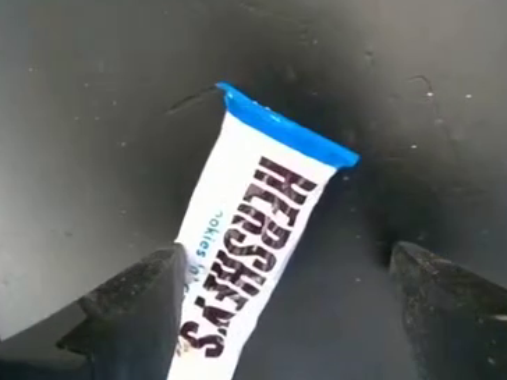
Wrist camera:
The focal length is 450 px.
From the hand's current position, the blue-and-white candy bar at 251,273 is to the left.
